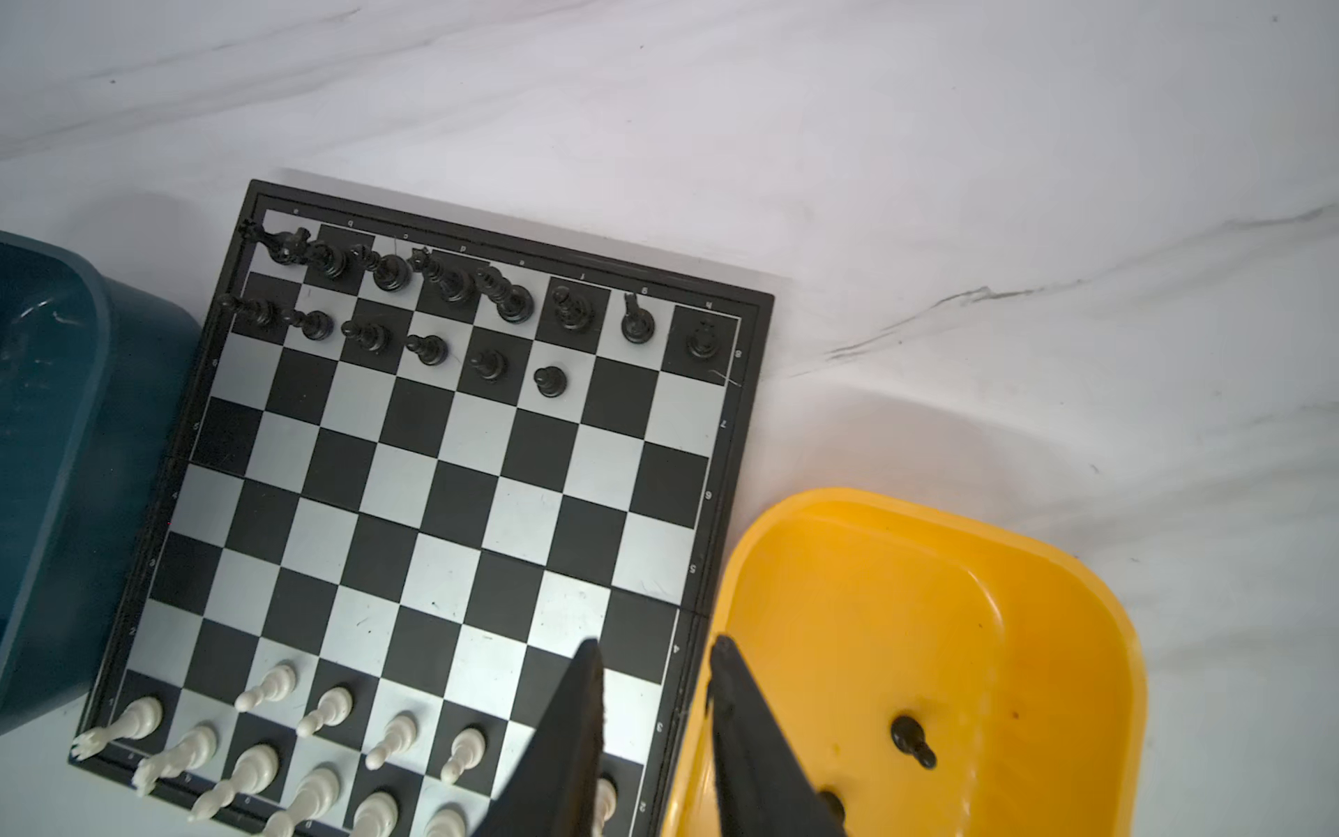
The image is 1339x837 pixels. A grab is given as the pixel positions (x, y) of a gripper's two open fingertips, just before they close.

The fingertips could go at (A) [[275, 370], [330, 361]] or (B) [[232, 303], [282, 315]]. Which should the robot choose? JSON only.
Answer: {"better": "B", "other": "misses"}

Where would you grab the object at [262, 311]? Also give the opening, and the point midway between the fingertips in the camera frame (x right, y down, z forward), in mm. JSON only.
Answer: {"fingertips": [[230, 314], [282, 302]], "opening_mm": 32, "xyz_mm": [-225, -46, 266]}

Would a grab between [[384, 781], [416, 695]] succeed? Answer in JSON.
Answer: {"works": true}

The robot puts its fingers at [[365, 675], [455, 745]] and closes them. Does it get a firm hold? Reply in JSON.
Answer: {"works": false, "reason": "slips"}

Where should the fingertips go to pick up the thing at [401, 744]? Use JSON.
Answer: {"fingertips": [[351, 702], [444, 767]]}

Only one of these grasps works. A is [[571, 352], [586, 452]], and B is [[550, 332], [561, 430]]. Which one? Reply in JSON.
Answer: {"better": "B", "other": "slips"}

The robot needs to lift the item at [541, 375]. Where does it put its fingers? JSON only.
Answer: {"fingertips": [[531, 366], [577, 402]]}

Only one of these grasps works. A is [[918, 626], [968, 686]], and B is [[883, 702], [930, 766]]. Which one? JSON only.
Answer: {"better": "B", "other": "misses"}

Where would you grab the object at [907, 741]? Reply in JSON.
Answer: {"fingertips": [[865, 757], [952, 711]]}

